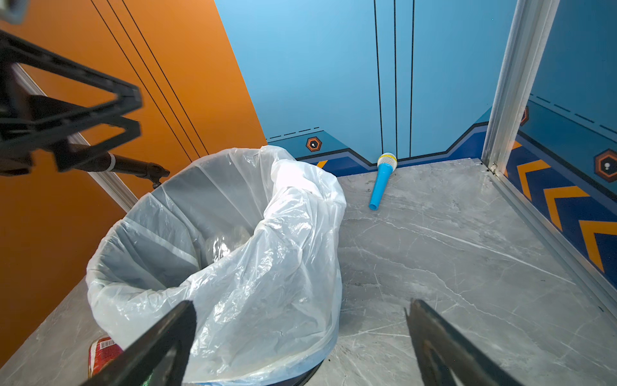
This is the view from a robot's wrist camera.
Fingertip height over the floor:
29.7 cm
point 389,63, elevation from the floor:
25.7 cm
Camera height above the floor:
39.0 cm
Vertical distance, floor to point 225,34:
40.3 cm
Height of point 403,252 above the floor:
0.0 cm
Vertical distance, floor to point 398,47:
28.4 cm
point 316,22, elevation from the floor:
36.9 cm
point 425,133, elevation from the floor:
7.5 cm
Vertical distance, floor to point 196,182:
24.4 cm
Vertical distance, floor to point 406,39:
29.3 cm
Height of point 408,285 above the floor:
0.0 cm
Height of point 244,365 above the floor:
18.4 cm
